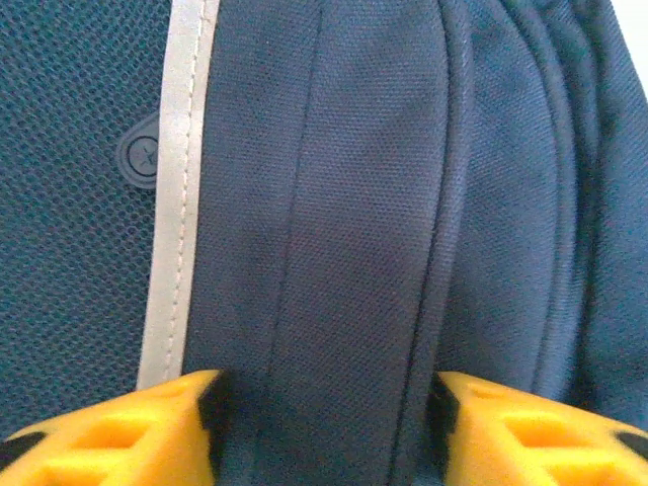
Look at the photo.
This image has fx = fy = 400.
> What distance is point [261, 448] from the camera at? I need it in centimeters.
Somewhere near 9.2 cm.
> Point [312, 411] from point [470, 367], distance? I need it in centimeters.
It's about 4.0 cm.
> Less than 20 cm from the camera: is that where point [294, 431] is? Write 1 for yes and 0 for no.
1
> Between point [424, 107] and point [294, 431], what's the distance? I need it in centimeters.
That's roughly 7.5 cm.
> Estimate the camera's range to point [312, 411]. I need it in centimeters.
Approximately 8.7 cm.
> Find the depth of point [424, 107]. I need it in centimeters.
I'd estimate 8.2 cm.
